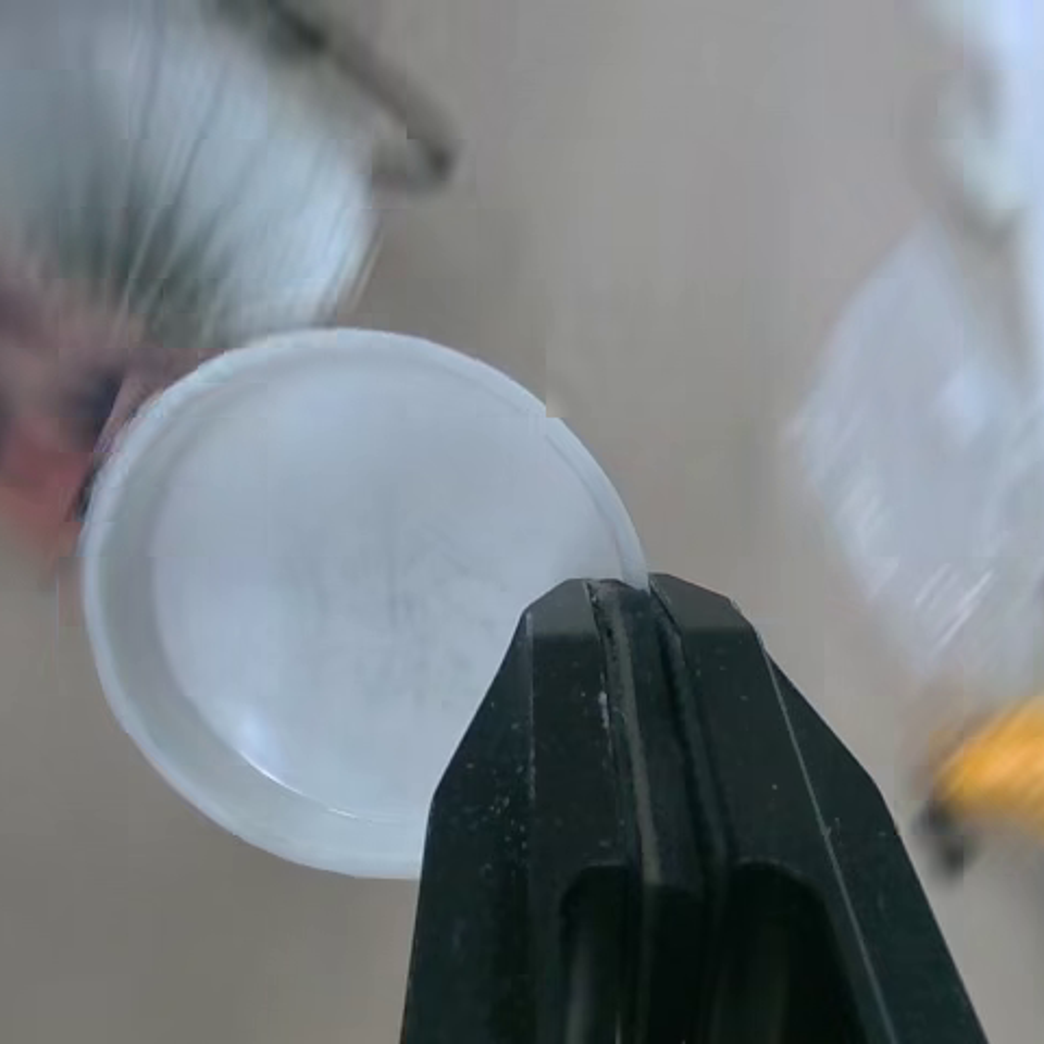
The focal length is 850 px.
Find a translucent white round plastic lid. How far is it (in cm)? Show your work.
Position in the image: (331, 523)
Edges: (170, 782), (493, 370)
Size in pixels = sqrt((493 - 170)^2 + (782 - 370)^2) = 524 px
Real size: about 6.9 cm
Depth = focal length * real size / size in pixels = 850 * 6.9 / 524 = 11.2 cm
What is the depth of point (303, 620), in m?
0.12
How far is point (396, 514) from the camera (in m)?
0.12
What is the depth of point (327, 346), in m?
0.10
